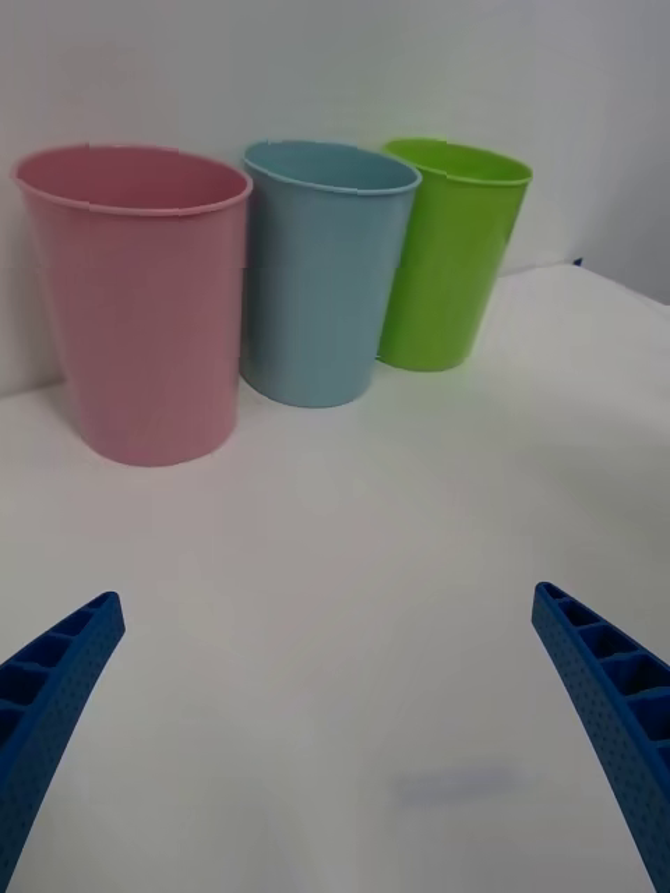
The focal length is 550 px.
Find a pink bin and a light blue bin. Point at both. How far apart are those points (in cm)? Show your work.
Pink bin: pixel (140, 307), depth ≈ 38.6 cm
Light blue bin: pixel (325, 279), depth ≈ 48.8 cm
Gap in the image plane ≈ 13.9 cm
Depth gap = 48.8 - 38.6 = 10.2 cm
Total distance = sqrt(gap in the image plane^2 + depth gap^2) = sqrt(13.9^2 + 10.2^2) = 17.2 cm
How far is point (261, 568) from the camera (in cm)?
41.4
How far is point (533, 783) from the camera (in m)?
0.316
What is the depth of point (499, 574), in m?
0.436
